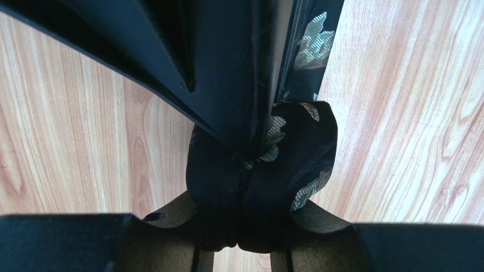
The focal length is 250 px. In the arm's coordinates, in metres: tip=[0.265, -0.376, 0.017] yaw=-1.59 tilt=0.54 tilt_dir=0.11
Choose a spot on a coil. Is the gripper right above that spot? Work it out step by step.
Coil: at (290, 164)
Spot straight below the gripper: (245, 162)
Gap right in the image ≈ 0.021 m
Gap up in the image ≈ 0.030 m
Image right, in the arm's axes = (cos(yaw), sin(yaw)) = (cos(-1.59), sin(-1.59)) = (-0.019, -1.000)
Image up, in the arm's axes = (-sin(yaw), cos(yaw)) = (1.000, -0.019)
Move = gap right × image right + gap up × image up = 0.021 × (-0.019, -1.000) + 0.030 × (1.000, -0.019) = (0.030, -0.022) m
Target = tip + move = (0.265, -0.376) + (0.030, -0.022) = (0.295, -0.398) m
Length of the move = √(0.030² + (-0.022)²) = 0.037 m
Lined up (within 0.02 m)? 0.037 ≥ 0.02, so no
